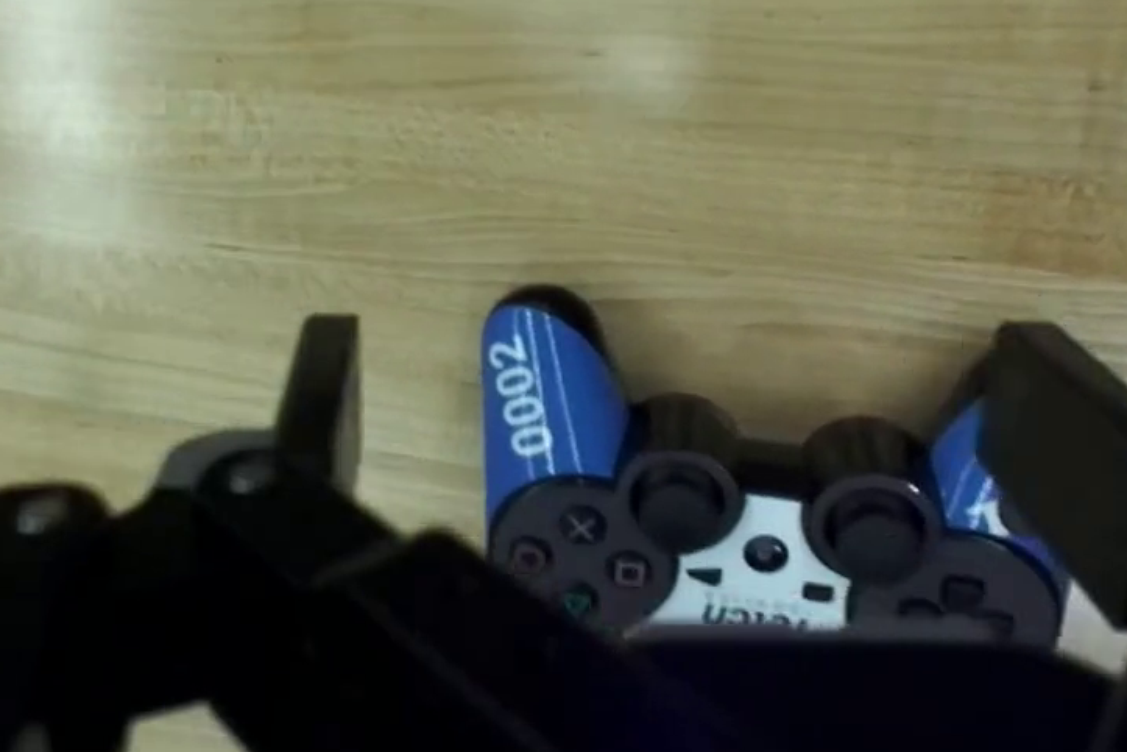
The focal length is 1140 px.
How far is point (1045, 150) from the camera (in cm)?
29.0
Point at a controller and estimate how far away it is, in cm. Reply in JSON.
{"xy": [669, 520], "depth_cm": 27.7}
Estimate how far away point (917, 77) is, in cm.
29.2
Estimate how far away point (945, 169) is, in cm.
29.5
